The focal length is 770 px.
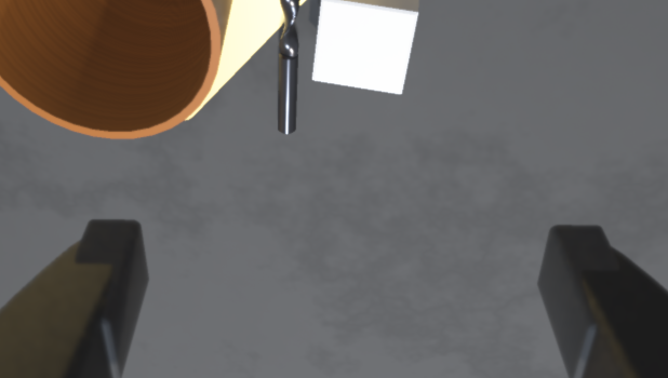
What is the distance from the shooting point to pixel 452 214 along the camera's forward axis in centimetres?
41.4

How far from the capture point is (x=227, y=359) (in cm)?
51.7

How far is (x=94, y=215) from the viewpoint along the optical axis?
446mm

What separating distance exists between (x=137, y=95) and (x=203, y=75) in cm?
3.6

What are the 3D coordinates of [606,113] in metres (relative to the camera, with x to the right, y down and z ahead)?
(0.128, -0.035, 0.364)

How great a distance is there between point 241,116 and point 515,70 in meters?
0.135

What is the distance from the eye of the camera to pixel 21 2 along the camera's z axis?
27.0 centimetres

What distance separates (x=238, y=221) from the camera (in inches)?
17.17

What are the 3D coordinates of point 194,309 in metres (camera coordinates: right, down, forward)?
(-0.089, 0.077, 0.489)

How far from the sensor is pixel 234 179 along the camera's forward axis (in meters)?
0.417

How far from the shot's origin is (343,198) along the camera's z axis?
0.416 metres

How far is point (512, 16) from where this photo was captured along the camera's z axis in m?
0.339

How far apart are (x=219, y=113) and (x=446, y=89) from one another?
0.114m
